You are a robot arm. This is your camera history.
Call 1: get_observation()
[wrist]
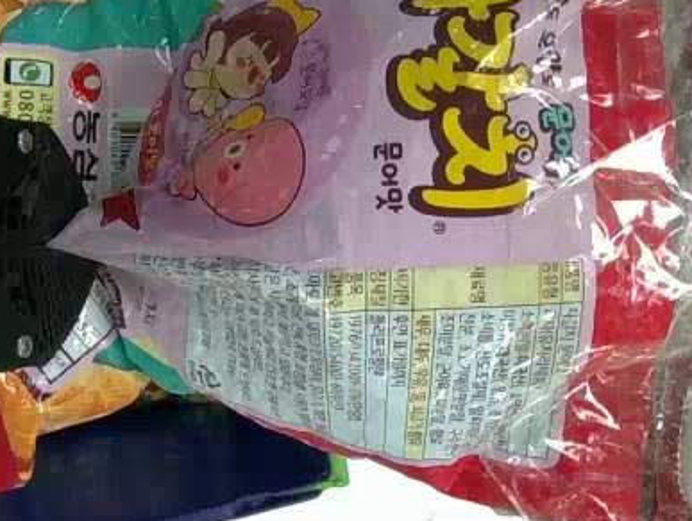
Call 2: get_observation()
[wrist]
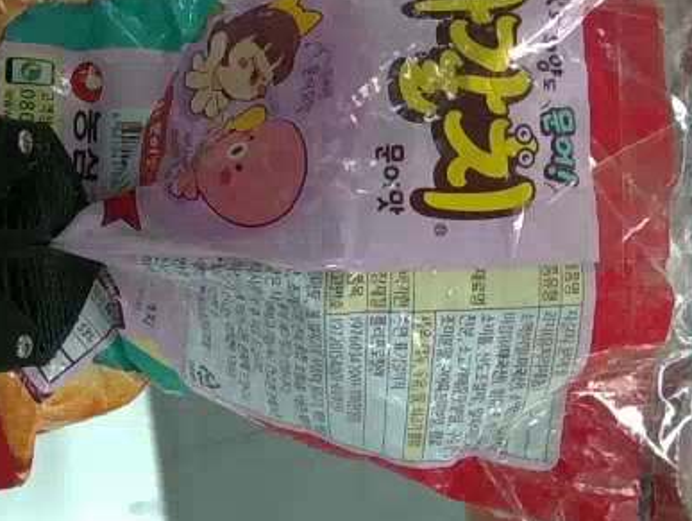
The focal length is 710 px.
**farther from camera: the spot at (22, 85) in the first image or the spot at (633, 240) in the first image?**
the spot at (22, 85) in the first image

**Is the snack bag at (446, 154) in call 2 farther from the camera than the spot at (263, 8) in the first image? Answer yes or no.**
no

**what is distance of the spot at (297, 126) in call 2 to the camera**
approx. 5.7 in

